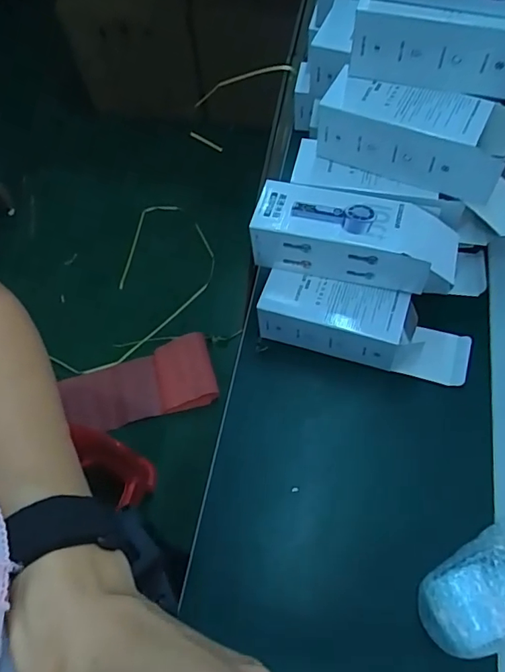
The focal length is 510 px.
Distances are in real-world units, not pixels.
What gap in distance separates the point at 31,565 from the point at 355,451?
47.2cm

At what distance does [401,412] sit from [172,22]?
1.568 m

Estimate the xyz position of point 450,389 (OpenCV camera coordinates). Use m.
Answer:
(0.227, 0.062, 0.583)

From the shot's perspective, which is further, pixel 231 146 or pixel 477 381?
pixel 231 146

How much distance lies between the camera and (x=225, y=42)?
1647 millimetres

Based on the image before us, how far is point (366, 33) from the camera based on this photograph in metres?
0.504

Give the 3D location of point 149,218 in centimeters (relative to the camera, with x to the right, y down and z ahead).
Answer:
(-35.1, -39.9, 173.6)

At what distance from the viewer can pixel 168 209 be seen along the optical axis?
1.750 m

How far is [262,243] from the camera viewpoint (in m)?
0.559

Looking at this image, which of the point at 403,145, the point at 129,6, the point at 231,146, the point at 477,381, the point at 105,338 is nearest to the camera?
the point at 403,145

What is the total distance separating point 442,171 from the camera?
0.525 meters

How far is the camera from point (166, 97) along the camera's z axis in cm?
201.5

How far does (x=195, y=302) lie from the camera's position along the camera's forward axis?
5.026ft

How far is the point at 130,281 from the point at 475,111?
1.242 metres

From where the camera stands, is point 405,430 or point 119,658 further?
point 405,430

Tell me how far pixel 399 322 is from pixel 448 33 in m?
0.281

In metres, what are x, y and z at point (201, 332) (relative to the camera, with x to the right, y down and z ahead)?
(-0.149, -0.009, 1.495)

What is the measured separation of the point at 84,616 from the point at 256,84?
5.316 feet

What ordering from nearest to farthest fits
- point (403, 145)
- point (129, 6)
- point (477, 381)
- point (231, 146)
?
point (403, 145) < point (477, 381) < point (129, 6) < point (231, 146)

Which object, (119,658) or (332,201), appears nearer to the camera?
(119,658)

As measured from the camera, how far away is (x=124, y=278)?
1.595 m

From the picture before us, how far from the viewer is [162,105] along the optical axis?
1963mm

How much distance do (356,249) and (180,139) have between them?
65.98 inches
